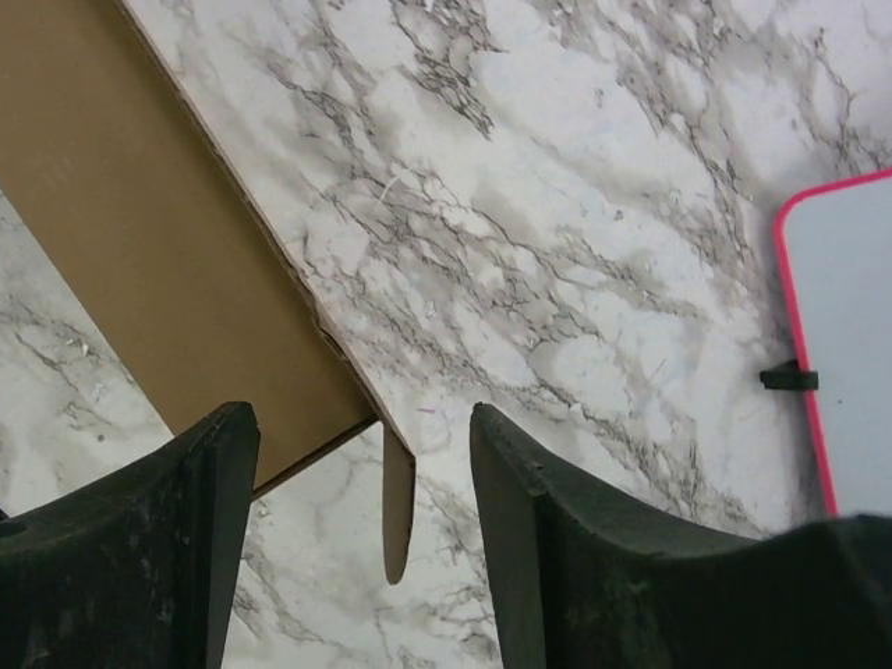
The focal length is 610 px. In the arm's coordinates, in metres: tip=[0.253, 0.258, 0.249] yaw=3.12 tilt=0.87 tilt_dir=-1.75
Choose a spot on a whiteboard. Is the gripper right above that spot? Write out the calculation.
Whiteboard: pixel (873, 230)
Spot straight below the gripper: (341, 393)
Offset right in the picture: about 0.349 m
Offset up in the picture: about 0.078 m
Picture right, in the arm's axes = (cos(yaw), sin(yaw)) = (cos(3.12), sin(3.12)) = (-1.000, 0.022)
Picture up, in the arm's axes = (-sin(yaw), cos(yaw)) = (-0.022, -1.000)
Move = offset right * picture right + offset up * picture up = 0.349 * (-1.000, 0.022) + 0.078 * (-0.022, -1.000) = (-0.351, -0.070) m
New position = tip + move = (0.253, 0.258) + (-0.351, -0.070) = (-0.098, 0.188) m
Length of the move = sqrt((-0.351)^2 + (-0.070)^2) = 0.358 m
Lined up (within 0.02 m)? 0.358 >= 0.02, so no
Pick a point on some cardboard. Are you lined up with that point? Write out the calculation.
Cardboard: pixel (60, 96)
Spot straight below the gripper: (341, 393)
Offset right in the picture: about -0.085 m
Offset up in the picture: about 0.094 m
Picture right, in the arm's axes = (cos(yaw), sin(yaw)) = (cos(3.12), sin(3.12)) = (-1.000, 0.022)
Picture up, in the arm's axes = (-sin(yaw), cos(yaw)) = (-0.022, -1.000)
Move = offset right * picture right + offset up * picture up = -0.085 * (-1.000, 0.022) + 0.094 * (-0.022, -1.000) = (0.083, -0.096) m
New position = tip + move = (0.253, 0.258) + (0.083, -0.096) = (0.336, 0.162) m
Length of the move = sqrt(0.083^2 + (-0.096)^2) = 0.127 m
Lined up (within 0.02 m)? 0.127 >= 0.02, so no
